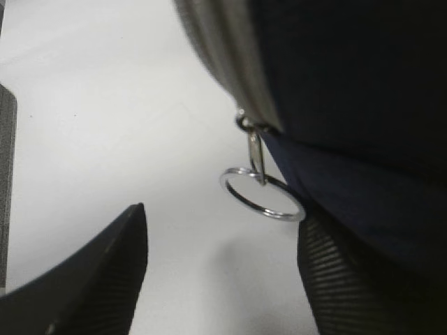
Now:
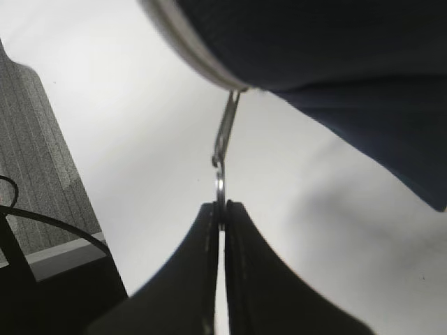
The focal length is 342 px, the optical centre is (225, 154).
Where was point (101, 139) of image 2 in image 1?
[52, 185]
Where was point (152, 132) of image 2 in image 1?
[110, 193]
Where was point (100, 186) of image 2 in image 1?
[27, 237]
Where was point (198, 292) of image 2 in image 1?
on the gripper
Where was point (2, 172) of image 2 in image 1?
out of view
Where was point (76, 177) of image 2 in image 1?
hidden
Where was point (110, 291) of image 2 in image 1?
out of view
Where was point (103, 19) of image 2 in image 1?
[106, 69]
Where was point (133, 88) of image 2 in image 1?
[109, 142]
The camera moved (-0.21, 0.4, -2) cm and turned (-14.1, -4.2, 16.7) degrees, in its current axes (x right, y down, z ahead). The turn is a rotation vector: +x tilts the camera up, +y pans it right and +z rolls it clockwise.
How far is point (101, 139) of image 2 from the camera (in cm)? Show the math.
Same point in image 1: (52, 185)
Lens distortion: small
Without the rotation = (52, 185) rotated by (14.1, 4.2, -16.7) degrees = (87, 145)
Disparity in x = 87 - 101 = -14 px
Pixels from centre = 87 - 225 = -138 px
Depth = (focal length × move right - pixels from centre × move ahead) / disparity = (342 × (-0.21) - (-138) × (-2)) / (-14) = (-71.82 - 276) / (-14) = -347.82 / (-14) = 24.8 cm
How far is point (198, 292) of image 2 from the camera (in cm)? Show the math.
Same point in image 1: it moves with the camera, so can't triangulate
Depth ≈ 6.9 cm
